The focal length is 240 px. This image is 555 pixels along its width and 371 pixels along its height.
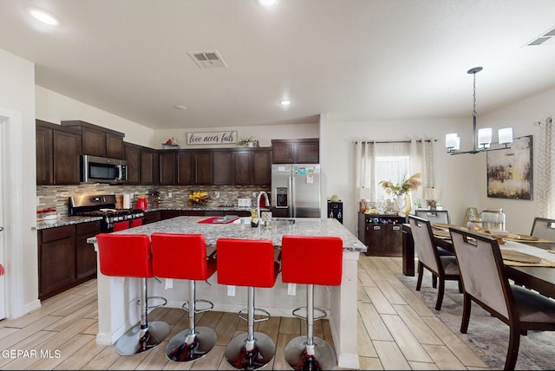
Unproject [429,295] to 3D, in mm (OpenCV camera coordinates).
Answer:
(1829, 1318, 2834)

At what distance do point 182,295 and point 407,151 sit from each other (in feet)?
15.5

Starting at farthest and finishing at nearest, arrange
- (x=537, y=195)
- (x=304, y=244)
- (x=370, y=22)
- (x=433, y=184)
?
(x=433, y=184), (x=537, y=195), (x=370, y=22), (x=304, y=244)

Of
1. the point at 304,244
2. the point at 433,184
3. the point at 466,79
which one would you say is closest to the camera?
the point at 304,244

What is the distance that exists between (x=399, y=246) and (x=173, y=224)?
12.9ft

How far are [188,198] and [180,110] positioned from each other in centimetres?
202

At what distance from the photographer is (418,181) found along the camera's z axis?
453cm

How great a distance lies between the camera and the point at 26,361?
1.75 metres

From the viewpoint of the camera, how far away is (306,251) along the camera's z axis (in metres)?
1.60

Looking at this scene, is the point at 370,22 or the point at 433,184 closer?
the point at 370,22

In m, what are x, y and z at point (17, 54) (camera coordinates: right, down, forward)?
(-2.60, -1.32, 2.36)

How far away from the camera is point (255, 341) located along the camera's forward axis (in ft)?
6.18

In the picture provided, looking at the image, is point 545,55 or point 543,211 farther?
point 543,211

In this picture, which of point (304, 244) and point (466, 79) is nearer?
point (304, 244)

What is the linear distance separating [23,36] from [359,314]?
13.4 feet

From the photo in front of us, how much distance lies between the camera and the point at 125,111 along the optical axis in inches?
164

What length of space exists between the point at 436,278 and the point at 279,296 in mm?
2207

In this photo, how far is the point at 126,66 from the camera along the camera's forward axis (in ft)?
8.48

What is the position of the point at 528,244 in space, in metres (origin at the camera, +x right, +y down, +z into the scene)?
(2.50, 0.58, 2.35)

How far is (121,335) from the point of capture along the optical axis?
2035mm

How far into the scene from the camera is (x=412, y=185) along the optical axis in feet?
14.6

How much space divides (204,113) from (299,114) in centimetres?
176

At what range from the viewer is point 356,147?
495 centimetres
